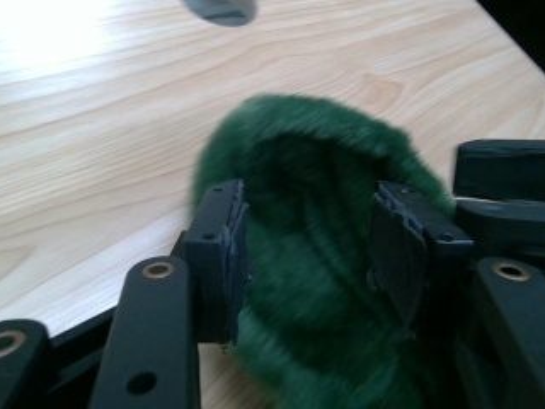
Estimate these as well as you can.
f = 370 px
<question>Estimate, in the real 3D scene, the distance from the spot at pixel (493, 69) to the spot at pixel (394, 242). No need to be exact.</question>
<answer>291mm.</answer>
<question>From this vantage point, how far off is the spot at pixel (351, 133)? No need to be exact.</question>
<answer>109mm.</answer>
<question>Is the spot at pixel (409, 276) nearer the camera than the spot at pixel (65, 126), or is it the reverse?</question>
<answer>The spot at pixel (409, 276).</answer>
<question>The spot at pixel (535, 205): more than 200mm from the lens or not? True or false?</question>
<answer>False.</answer>
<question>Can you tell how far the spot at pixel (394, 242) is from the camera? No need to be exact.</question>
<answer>87mm.</answer>
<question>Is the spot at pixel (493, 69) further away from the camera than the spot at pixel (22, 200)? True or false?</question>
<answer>True.</answer>
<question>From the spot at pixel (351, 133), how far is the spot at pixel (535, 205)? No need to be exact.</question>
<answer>52mm.</answer>
